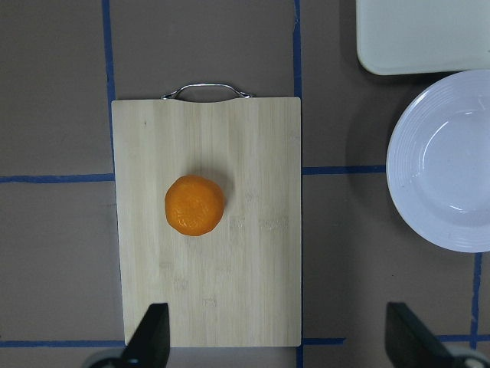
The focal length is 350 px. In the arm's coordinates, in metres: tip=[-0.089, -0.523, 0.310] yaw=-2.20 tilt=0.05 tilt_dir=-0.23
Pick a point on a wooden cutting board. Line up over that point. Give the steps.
Wooden cutting board: pixel (228, 283)
Spot straight below the gripper: (262, 212)
Offset right in the image ≈ -0.047 m
Offset up in the image ≈ -0.095 m
Image right, in the arm's axes = (cos(yaw), sin(yaw)) = (cos(-2.20), sin(-2.20)) = (-0.589, -0.808)
Image up, in the arm's axes = (-sin(yaw), cos(yaw)) = (0.808, -0.589)
Move = offset right × image right + offset up × image up = -0.047 × (-0.589, -0.808) + (-0.095) × (0.808, -0.589) = (-0.049, 0.094) m
New position = tip + move = (-0.089, -0.523) + (-0.049, 0.094) = (-0.138, -0.429) m
Distance to move = √((-0.049)² + 0.094²) = 0.106 m
Lined up to begin with (within 0.02 m)? 0.106 ≥ 0.02, so no
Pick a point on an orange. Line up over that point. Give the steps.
Orange: pixel (194, 198)
Spot straight below the gripper: (262, 212)
Offset right in the image ≈ -0.077 m
Offset up in the image ≈ 0.026 m
Image right, in the arm's axes = (cos(yaw), sin(yaw)) = (cos(-2.20), sin(-2.20)) = (-0.589, -0.808)
Image up, in the arm's axes = (-sin(yaw), cos(yaw)) = (0.808, -0.589)
Move = offset right × image right + offset up × image up = -0.077 × (-0.589, -0.808) + 0.026 × (0.808, -0.589) = (0.066, 0.047) m
New position = tip + move = (-0.089, -0.523) + (0.066, 0.047) = (-0.023, -0.476) m
Distance to move = √(0.066² + 0.047²) = 0.081 m
Lined up to begin with (within 0.02 m)? 0.081 ≥ 0.02, so no
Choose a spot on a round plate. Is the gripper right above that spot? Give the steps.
Round plate: pixel (438, 160)
Spot straight below the gripper: (262, 212)
Offset right in the image ≈ 0.225 m
Offset up in the image ≈ 0.063 m
Image right, in the arm's axes = (cos(yaw), sin(yaw)) = (cos(-2.20), sin(-2.20)) = (-0.589, -0.808)
Image up, in the arm's axes = (-sin(yaw), cos(yaw)) = (0.808, -0.589)
Move = offset right × image right + offset up × image up = 0.225 × (-0.589, -0.808) + 0.063 × (0.808, -0.589) = (-0.082, -0.219) m
New position = tip + move = (-0.089, -0.523) + (-0.082, -0.219) = (-0.171, -0.742) m
Distance to move = √((-0.082)² + (-0.219)²) = 0.234 m
Lined up (within 0.02 m)? 0.234 ≥ 0.02, so no
